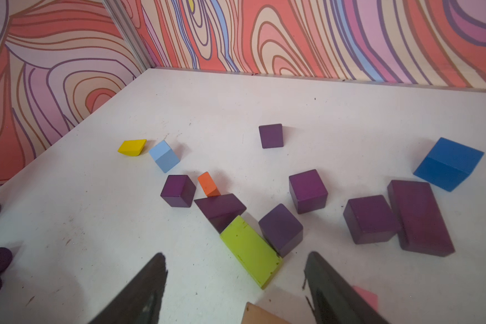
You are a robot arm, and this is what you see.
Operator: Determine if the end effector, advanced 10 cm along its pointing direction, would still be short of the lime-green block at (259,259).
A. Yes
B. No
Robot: B
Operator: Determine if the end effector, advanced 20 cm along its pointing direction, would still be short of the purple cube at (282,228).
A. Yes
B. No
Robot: B
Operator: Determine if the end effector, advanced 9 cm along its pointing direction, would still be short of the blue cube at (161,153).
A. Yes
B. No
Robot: A
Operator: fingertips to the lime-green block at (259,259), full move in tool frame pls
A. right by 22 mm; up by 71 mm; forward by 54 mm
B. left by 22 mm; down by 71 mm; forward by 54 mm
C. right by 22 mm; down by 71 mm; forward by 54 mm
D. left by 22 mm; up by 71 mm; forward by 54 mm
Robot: C
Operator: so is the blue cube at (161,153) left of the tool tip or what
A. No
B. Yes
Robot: B
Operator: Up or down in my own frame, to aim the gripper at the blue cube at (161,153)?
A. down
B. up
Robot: A
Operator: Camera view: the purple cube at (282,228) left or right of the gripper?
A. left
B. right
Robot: B
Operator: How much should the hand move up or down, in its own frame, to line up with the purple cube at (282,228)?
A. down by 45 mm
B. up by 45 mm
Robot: A
